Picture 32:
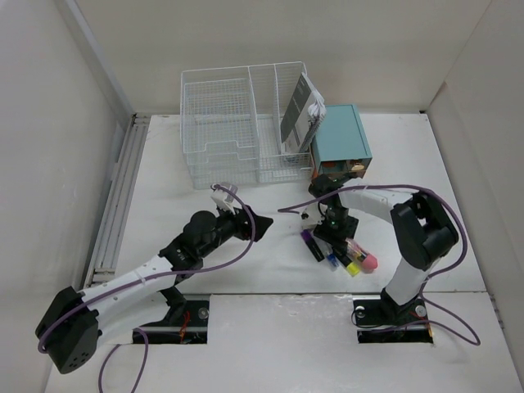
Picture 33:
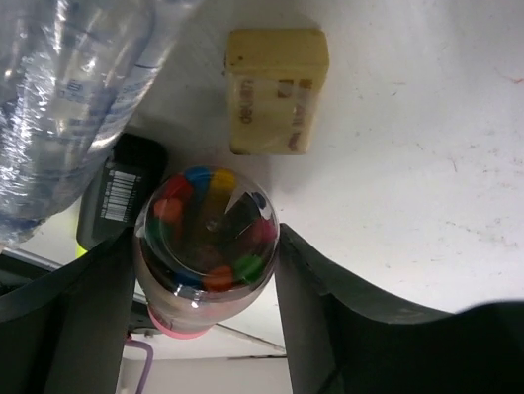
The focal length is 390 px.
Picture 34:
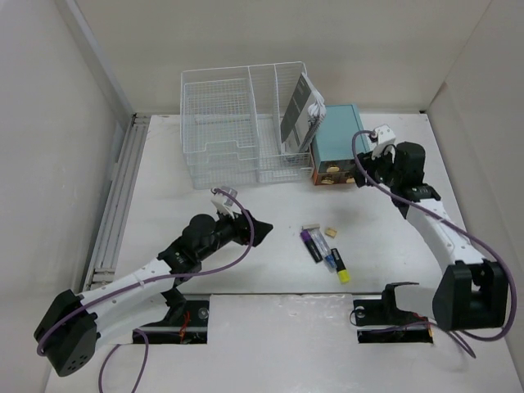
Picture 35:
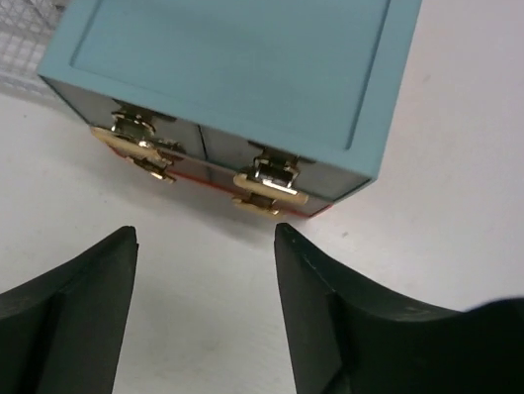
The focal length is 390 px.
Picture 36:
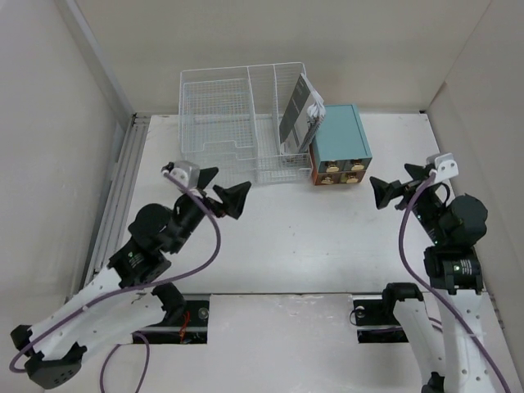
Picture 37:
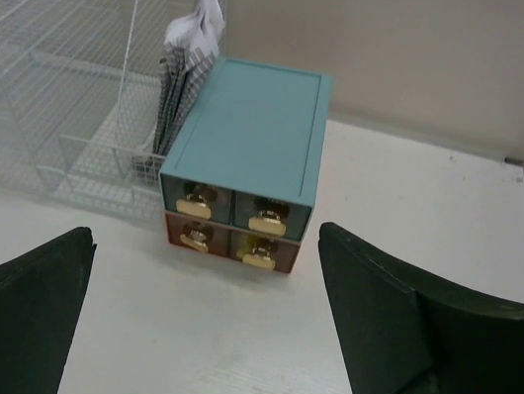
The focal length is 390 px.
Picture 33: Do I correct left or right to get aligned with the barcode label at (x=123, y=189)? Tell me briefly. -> Looks like left.
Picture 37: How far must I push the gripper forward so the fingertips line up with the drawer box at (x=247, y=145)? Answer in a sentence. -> The drawer box at (x=247, y=145) is 23.3 cm ahead.
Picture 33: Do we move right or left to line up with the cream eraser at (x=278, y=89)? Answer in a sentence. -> The answer is right.
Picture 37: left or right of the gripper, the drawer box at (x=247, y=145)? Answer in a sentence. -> I'm going with right.
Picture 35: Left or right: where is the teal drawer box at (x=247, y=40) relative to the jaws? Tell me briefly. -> Right.
